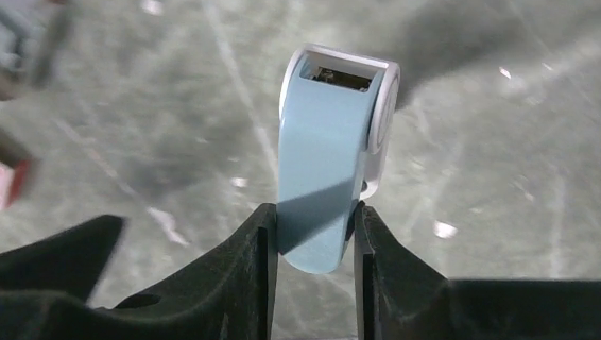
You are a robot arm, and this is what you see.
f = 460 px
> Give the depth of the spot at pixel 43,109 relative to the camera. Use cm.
approximately 27.4 cm
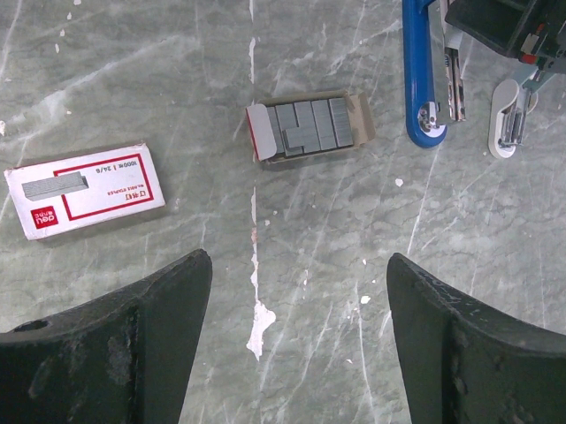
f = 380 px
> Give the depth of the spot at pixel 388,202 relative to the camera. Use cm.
approximately 29.2 cm
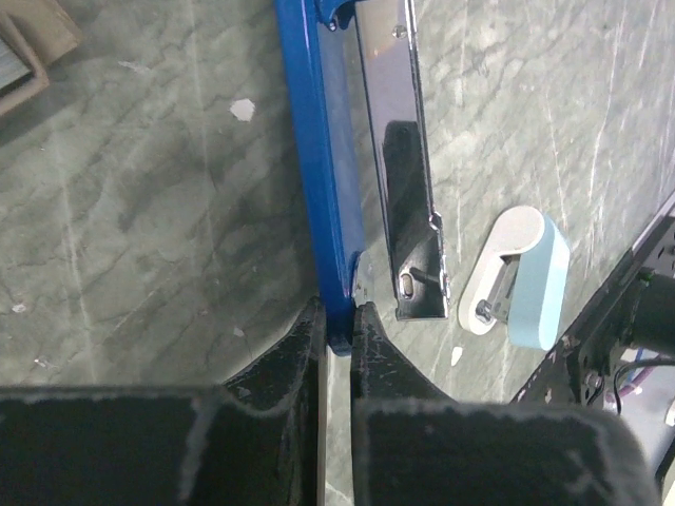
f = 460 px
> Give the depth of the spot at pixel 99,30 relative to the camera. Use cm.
approximately 10.9 cm
